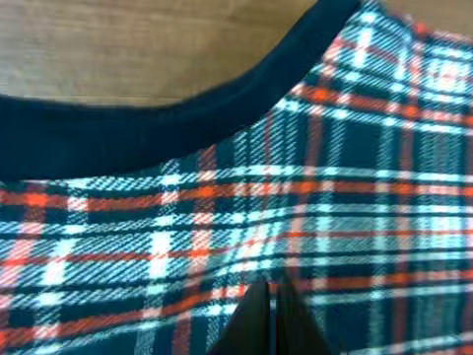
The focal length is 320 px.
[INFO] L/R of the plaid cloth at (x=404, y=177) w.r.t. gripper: right
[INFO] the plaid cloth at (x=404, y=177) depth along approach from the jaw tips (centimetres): 5.9
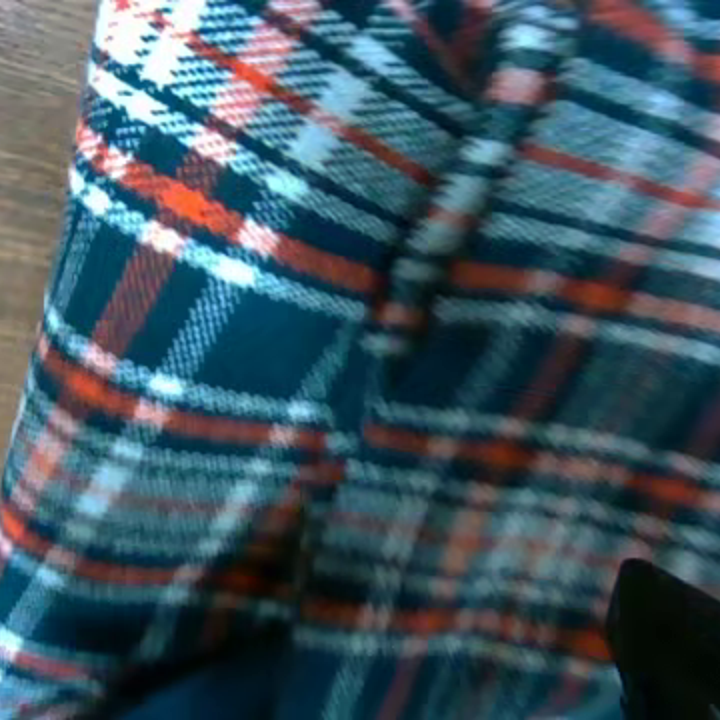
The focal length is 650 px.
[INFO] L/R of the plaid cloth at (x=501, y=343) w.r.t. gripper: right
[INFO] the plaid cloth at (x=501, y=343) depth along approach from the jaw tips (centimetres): 3.1
